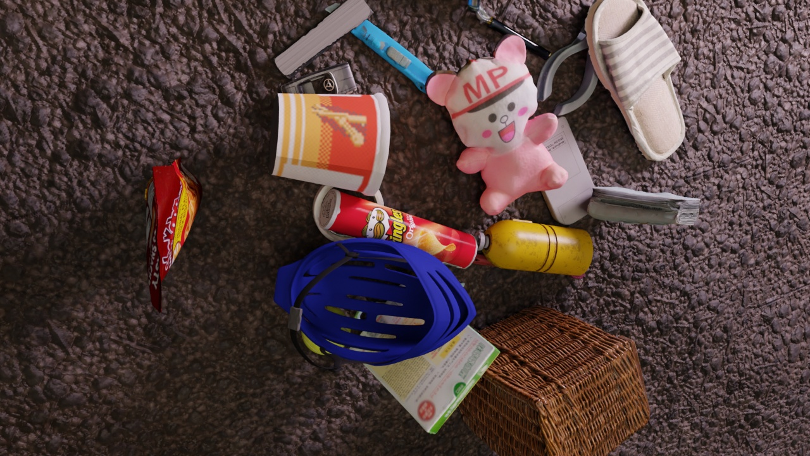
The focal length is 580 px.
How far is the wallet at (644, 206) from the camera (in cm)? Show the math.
Edges: (589, 201), (698, 213)
True size across the view ≈ 15.5 cm
Size in the image = √((698 − 589)² + (213 − 201)²) = 110 px
Distance = focal length × true size ÷ size in the image = 580 × 15.5 ÷ 110 = 81.7 cm
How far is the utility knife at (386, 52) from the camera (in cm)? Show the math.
Edges: (358, 25), (426, 81)
True size across the view ≈ 11.4 cm
Size in the image = √((426 − 358)² + (81 − 25)²) = 88 px
Distance = focal length × true size ÷ size in the image = 580 × 11.4 ÷ 88 = 75.1 cm
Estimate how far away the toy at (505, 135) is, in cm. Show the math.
Edges: (498, 44), (561, 186)
True size across the view ≈ 20.5 cm
Size in the image = √((561 − 498)² + (186 − 44)²) = 155 px
Distance = focal length × true size ÷ size in the image = 580 × 20.5 ÷ 155 = 76.7 cm
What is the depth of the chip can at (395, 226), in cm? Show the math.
Edges: (313, 206), (474, 260)
True size across the view ≈ 22.5 cm
Size in the image = √((474 − 313)² + (260 − 206)²) = 170 px
Distance = focal length × true size ÷ size in the image = 580 × 22.5 ÷ 170 = 76.8 cm
